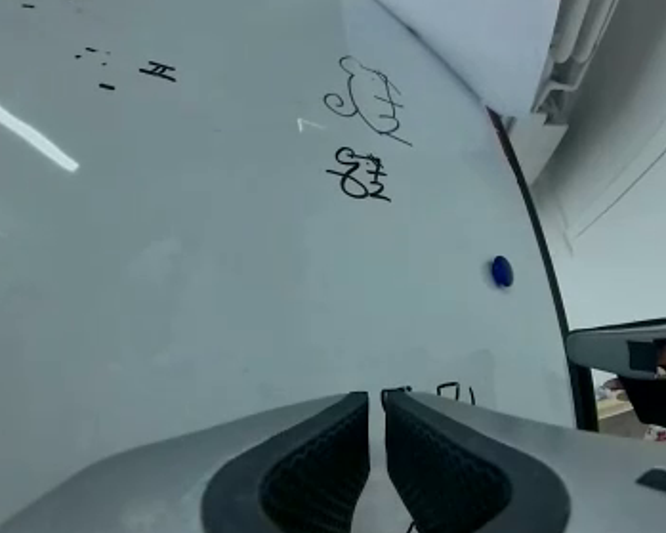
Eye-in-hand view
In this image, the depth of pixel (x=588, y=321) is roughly 6.5 ft.
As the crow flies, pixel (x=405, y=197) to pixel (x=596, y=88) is 9.1 ft.
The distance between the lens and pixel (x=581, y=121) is 5.9 ft.
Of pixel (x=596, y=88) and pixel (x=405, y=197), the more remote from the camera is pixel (x=596, y=88).
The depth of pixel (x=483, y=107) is 1.3 ft.
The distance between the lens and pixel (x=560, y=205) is 7.5 ft.
